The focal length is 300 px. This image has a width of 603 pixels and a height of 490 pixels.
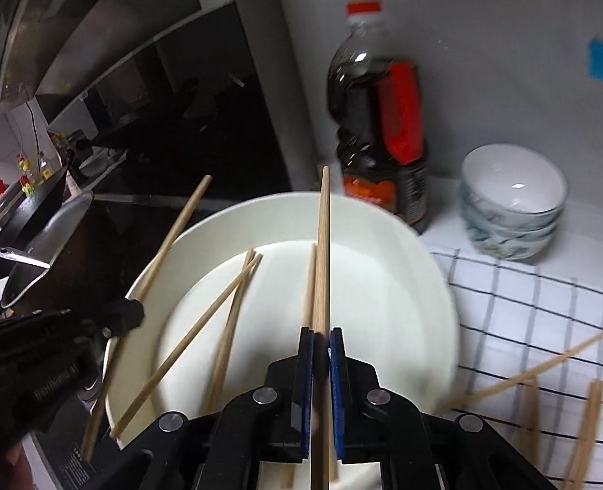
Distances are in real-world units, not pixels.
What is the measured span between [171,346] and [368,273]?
212mm

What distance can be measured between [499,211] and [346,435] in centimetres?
23.7

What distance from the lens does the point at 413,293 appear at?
0.786 feet

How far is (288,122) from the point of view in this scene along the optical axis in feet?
1.150

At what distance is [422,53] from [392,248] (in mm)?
223

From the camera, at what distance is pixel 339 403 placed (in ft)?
0.243

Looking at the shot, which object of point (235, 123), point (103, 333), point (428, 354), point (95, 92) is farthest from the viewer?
point (95, 92)

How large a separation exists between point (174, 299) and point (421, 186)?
294 millimetres

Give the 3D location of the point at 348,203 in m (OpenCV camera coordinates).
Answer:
(0.044, -0.040, 0.277)

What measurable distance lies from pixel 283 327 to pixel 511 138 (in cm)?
33.0

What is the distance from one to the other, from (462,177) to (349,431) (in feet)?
0.865

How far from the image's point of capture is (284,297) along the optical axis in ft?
0.932

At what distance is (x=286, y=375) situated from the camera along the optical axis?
8.7cm

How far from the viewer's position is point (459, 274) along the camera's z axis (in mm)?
264

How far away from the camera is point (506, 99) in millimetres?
240

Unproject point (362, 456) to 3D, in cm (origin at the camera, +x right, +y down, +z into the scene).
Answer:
(1.5, 5.4, 6.1)

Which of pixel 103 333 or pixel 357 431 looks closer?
pixel 357 431

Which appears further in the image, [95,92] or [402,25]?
[95,92]

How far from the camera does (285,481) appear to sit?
0.162m

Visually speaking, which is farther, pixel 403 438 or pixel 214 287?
pixel 214 287

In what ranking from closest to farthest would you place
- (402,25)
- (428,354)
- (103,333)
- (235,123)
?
(103,333) → (428,354) → (402,25) → (235,123)

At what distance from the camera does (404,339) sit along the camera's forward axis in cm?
22.3

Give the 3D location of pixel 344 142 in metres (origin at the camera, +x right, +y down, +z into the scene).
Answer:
(0.042, -0.105, 0.288)
